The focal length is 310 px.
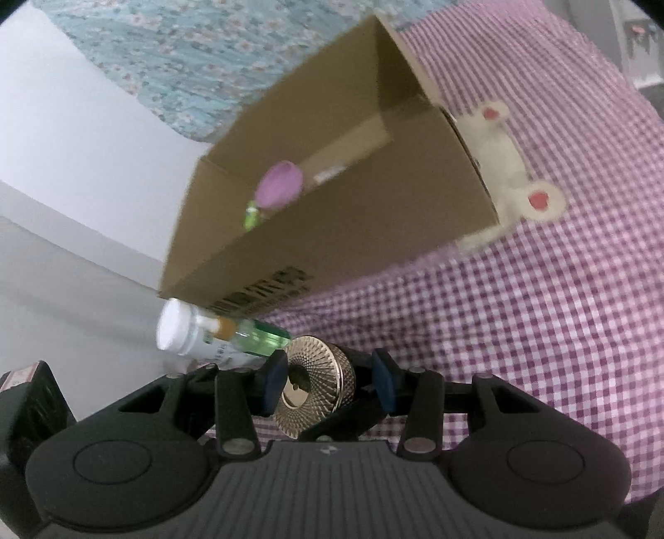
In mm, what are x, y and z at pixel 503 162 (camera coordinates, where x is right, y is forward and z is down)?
(136, 203, -95)

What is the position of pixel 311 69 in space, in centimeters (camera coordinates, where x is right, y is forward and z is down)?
(-1.9, 27.4, -22.7)

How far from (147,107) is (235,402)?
122.8 cm

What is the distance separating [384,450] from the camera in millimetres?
55

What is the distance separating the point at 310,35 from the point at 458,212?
86.4 centimetres

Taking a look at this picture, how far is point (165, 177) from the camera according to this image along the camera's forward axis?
899 mm

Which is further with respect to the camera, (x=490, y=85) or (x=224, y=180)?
(x=224, y=180)

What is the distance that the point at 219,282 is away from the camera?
259 millimetres

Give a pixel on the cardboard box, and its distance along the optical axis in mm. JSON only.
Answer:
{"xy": [374, 232], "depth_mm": 201}

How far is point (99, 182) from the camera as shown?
2.312ft

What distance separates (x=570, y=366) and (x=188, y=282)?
29.3 centimetres

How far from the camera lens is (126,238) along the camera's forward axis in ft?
2.49

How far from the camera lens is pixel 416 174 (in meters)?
0.15

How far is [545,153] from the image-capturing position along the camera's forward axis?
0.591 ft

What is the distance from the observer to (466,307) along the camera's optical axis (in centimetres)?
19.1

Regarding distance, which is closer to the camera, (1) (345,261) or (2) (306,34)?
(1) (345,261)

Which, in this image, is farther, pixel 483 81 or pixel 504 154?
pixel 483 81

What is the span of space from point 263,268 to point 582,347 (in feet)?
0.75
